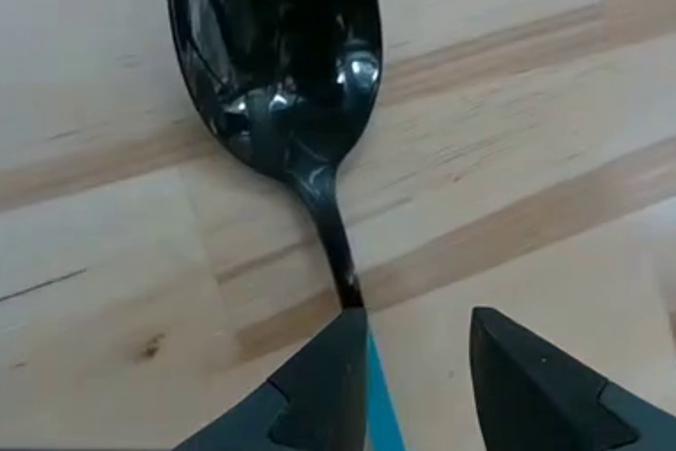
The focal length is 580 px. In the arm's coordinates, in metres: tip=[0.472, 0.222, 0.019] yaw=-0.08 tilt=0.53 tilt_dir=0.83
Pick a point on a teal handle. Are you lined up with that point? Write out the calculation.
Teal handle: pixel (388, 446)
Spot straight below the gripper: (382, 326)
Error right in the picture: about 0.001 m
Error up in the picture: about -0.028 m
Picture right, in the arm's axes = (cos(yaw), sin(yaw)) = (cos(-0.08), sin(-0.08)) = (0.997, -0.080)
Picture up, in the arm's axes = (-sin(yaw), cos(yaw)) = (0.080, 0.997)
Move = error right * picture right + error up * picture up = 0.001 * (0.997, -0.080) + (-0.028) * (0.080, 0.997) = (-0.001, -0.028) m
Target = tip + move = (0.472, 0.222) + (-0.001, -0.028) = (0.471, 0.194) m
Length of the move = sqrt((-0.001)^2 + (-0.028)^2) = 0.028 m
Lined up (within 0.02 m)? 0.028 >= 0.02, so no
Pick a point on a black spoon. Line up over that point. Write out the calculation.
Black spoon: pixel (273, 38)
Spot straight below the gripper: (382, 326)
Error right in the picture: about -0.029 m
Error up in the picture: about 0.059 m
Picture right, in the arm's axes = (cos(yaw), sin(yaw)) = (cos(-0.08), sin(-0.08)) = (0.997, -0.080)
Picture up, in the arm's axes = (-sin(yaw), cos(yaw)) = (0.080, 0.997)
Move = error right * picture right + error up * picture up = -0.029 * (0.997, -0.080) + 0.059 * (0.080, 0.997) = (-0.024, 0.061) m
Target = tip + move = (0.472, 0.222) + (-0.024, 0.061) = (0.448, 0.283) m
Length of the move = sqrt((-0.024)^2 + 0.061^2) = 0.066 m
Lined up before the move (within 0.02 m)? 0.066 >= 0.02, so no
